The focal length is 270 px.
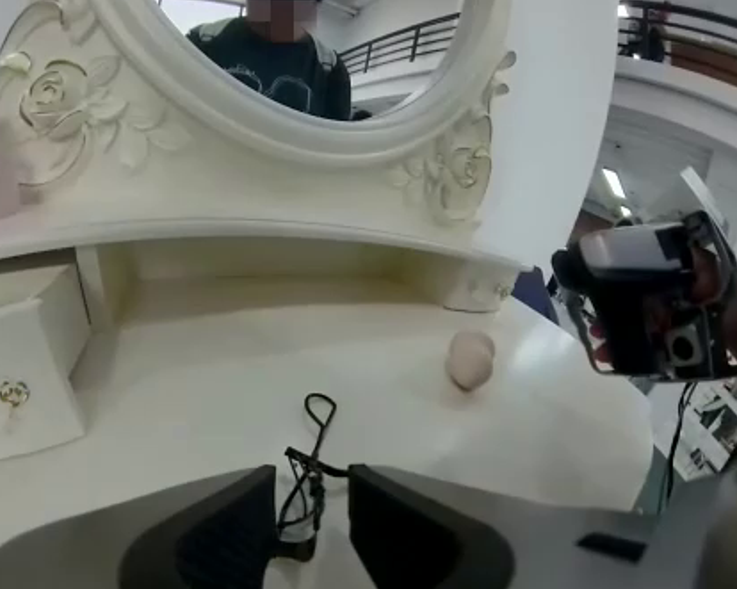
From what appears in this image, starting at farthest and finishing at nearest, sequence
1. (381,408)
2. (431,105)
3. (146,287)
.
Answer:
(431,105) → (146,287) → (381,408)

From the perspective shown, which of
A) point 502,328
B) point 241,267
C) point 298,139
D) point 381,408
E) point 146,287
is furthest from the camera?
point 502,328

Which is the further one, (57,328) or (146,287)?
(146,287)

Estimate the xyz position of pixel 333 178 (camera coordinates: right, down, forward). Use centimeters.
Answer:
(-3.8, -14.0, 31.8)

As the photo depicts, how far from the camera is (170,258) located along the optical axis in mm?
237

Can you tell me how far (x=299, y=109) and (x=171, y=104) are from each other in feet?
0.459

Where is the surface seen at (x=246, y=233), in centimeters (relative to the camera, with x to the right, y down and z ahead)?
(-8.3, -4.5, 17.5)

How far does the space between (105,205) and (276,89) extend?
21.6cm

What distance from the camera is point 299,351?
203 millimetres

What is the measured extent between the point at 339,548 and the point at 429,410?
0.391ft

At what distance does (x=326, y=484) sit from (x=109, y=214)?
204 millimetres

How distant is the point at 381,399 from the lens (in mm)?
182

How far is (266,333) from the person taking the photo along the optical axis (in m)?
0.211

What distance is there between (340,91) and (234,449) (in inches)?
15.04

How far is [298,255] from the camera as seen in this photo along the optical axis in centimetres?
33.2

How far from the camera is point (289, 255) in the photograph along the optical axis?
325 millimetres

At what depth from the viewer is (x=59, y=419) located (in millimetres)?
65

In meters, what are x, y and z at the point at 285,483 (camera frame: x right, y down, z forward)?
(-0.037, 0.091, 0.105)

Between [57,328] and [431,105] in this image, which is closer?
[57,328]

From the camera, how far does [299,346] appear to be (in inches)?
8.27

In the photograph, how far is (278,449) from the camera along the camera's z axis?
0.119 metres

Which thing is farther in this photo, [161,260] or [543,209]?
[543,209]

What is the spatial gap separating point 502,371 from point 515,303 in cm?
32.2
